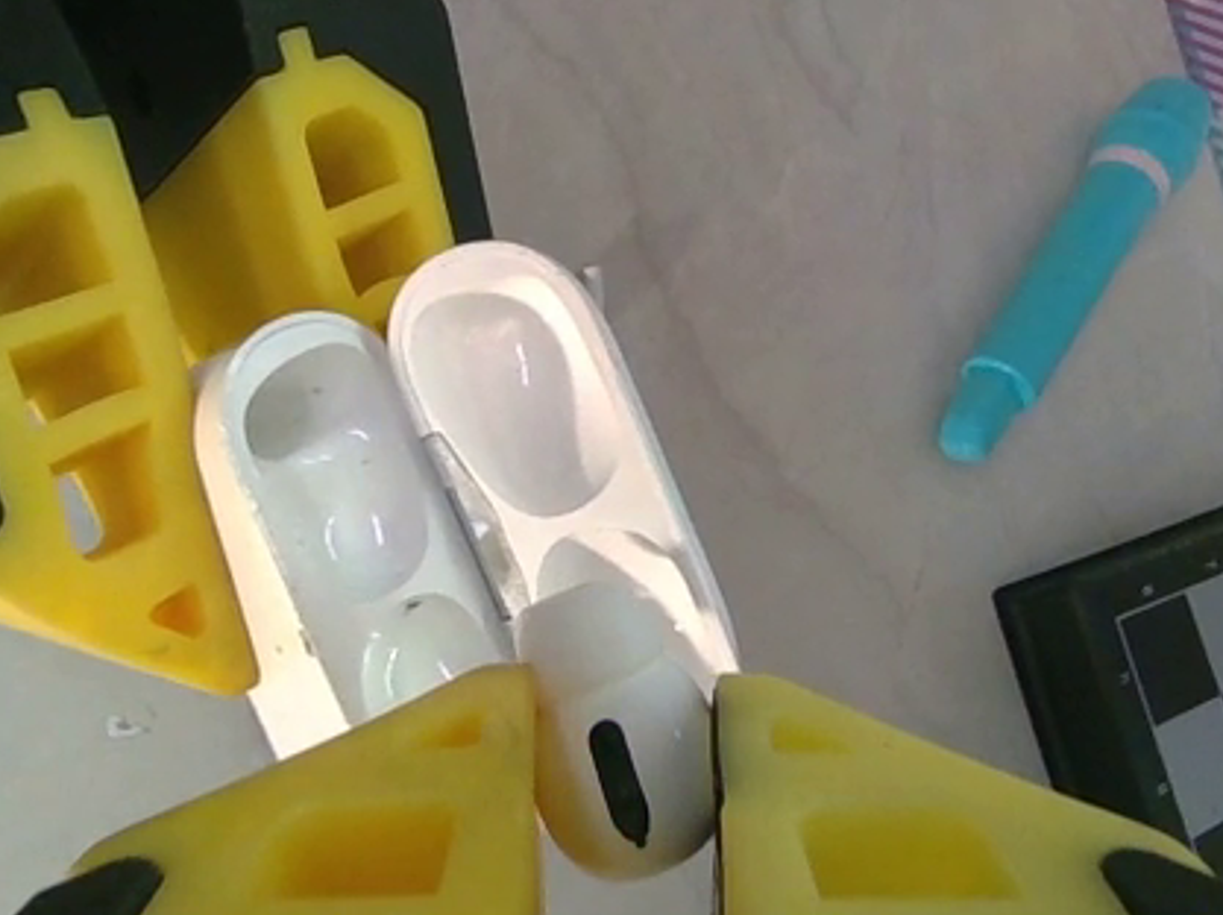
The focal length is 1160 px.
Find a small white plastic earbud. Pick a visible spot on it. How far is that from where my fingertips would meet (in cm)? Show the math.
Where the fingertips would meet: pixel (626, 740), depth ≈ 9.3 cm
Small white plastic earbud: pixel (626, 725), depth ≈ 8.6 cm
Forward = object depth - fingertip depth = 8.6 - 9.3 = -0.7 cm
Right of the fingertips ≈ 0.0 cm
Down from the fingertips ≈ -0.4 cm
Total distance = √(forward² + right² + down²) = √((-0.7)² + 0.0² + (-0.4)²) = 0.8 cm
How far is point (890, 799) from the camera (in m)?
0.070
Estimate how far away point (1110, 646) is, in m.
0.421
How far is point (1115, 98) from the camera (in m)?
0.580
